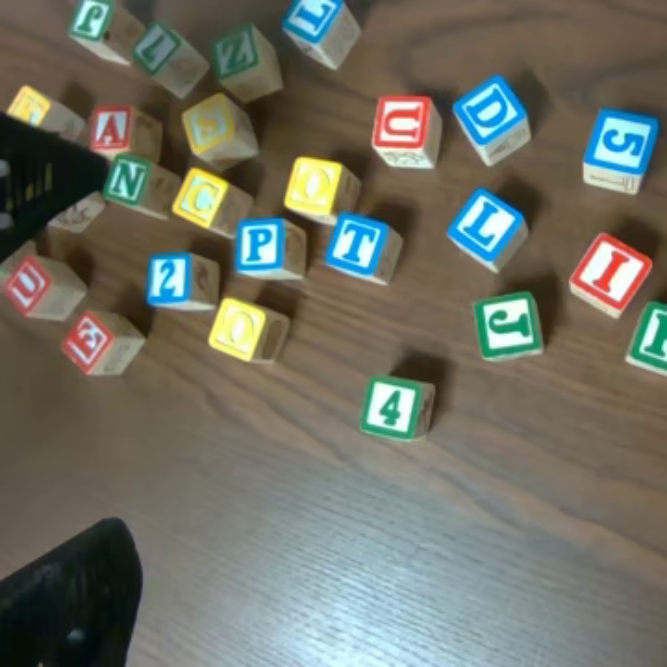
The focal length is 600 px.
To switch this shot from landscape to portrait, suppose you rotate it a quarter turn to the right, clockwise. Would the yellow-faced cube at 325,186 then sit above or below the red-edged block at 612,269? above
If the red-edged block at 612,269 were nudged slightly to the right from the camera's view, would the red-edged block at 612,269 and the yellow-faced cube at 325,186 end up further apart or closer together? further apart
